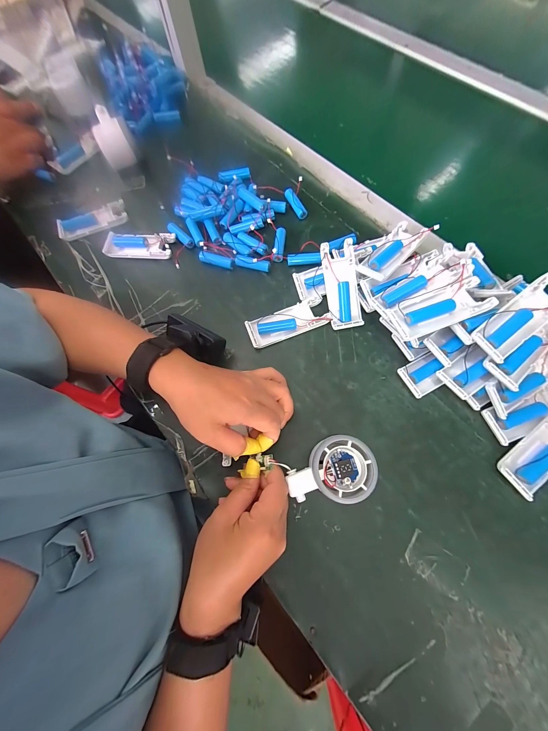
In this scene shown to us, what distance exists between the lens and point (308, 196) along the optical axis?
40.7 cm

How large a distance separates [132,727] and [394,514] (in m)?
0.27

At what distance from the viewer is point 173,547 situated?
249 mm

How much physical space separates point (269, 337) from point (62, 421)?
233 millimetres

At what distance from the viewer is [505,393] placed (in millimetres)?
274

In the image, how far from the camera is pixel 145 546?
24.0 cm

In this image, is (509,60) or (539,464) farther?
(509,60)

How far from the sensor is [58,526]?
202mm

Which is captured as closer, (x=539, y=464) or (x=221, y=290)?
(x=539, y=464)

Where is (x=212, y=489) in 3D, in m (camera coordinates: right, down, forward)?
(-0.067, 0.135, 0.287)

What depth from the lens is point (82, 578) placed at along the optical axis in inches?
8.05

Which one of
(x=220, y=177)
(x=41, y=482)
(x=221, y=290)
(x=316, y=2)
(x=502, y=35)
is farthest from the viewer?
(x=502, y=35)

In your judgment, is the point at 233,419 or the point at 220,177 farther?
the point at 220,177

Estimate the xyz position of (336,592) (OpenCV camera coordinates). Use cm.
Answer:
(6.1, 21.9, 25.4)

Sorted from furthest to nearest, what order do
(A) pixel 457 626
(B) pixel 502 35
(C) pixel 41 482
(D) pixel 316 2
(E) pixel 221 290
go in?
1. (B) pixel 502 35
2. (D) pixel 316 2
3. (E) pixel 221 290
4. (A) pixel 457 626
5. (C) pixel 41 482

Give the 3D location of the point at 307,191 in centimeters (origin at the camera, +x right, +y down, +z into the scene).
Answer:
(5.1, -26.8, 40.5)

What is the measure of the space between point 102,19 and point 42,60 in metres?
0.19

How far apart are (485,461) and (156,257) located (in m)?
0.49

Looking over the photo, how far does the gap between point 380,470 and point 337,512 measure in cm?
6.5

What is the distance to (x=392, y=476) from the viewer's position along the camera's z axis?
283 millimetres

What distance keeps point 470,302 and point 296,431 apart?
23.4cm

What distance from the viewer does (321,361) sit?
328mm

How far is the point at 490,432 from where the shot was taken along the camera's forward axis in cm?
28.7
